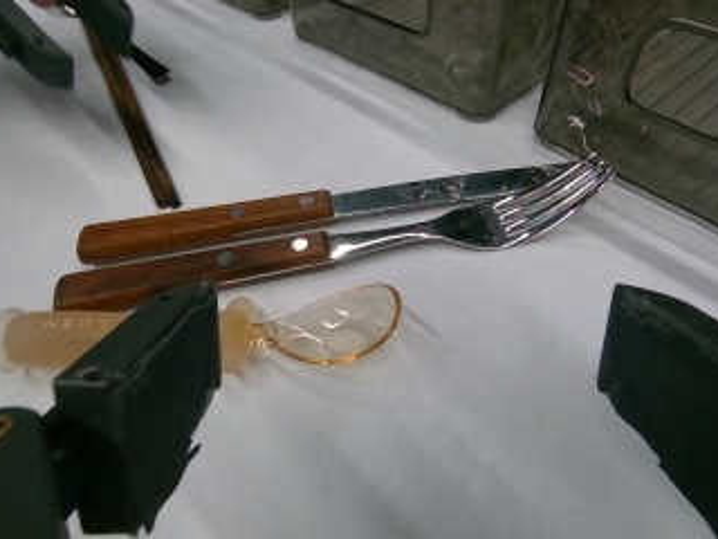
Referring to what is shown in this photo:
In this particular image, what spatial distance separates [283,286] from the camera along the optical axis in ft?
0.575

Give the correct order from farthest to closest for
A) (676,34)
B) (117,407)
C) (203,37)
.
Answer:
(203,37)
(676,34)
(117,407)

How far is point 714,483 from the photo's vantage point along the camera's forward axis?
6.9 centimetres

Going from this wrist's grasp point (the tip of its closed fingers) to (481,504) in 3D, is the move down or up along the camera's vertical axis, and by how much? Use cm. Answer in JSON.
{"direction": "down", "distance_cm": 5.3}

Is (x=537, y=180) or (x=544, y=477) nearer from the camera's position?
(x=544, y=477)

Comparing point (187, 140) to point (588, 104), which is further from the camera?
point (187, 140)

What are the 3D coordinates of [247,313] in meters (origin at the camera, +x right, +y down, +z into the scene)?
(-0.036, 0.014, 0.158)

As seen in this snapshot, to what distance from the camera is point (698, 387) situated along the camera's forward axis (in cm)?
7.1

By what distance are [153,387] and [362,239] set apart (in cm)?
11.6

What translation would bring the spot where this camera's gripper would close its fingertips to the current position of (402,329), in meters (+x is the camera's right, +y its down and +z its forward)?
(0.005, 0.013, 0.047)

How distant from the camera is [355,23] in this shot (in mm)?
251

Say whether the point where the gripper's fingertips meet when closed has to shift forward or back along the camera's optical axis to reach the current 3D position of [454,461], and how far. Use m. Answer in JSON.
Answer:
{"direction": "forward", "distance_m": 0.018}

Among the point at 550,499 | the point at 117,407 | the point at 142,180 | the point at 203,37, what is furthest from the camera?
the point at 203,37

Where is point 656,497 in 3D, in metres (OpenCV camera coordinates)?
(0.074, 0.056, 0.119)

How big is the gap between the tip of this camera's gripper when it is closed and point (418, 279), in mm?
61

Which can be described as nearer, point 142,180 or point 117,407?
point 117,407

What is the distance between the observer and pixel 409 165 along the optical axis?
211mm

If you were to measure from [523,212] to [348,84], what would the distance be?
127 mm

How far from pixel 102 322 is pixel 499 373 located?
0.123 metres

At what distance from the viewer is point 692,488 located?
0.241ft

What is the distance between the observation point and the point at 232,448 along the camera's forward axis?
13.8cm

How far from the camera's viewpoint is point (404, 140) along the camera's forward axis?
22.3 centimetres

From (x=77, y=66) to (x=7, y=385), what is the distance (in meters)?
0.227

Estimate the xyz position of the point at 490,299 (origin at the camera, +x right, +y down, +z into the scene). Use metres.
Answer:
(0.044, 0.010, 0.163)

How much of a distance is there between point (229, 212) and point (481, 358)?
0.349 feet

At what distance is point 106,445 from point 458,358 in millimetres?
109

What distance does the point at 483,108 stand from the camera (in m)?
0.224
